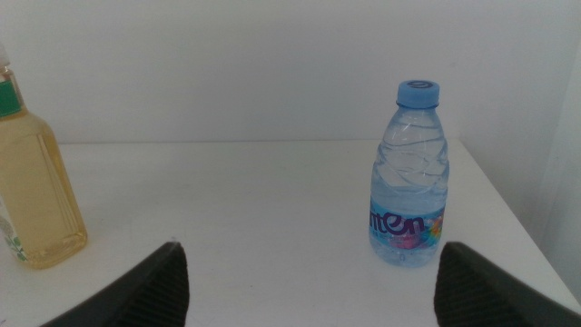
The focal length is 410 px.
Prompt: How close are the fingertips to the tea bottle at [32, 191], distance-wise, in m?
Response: Around 0.339 meters

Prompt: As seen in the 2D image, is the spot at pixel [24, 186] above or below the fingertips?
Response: Above

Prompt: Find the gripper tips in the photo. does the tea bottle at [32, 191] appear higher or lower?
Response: Higher

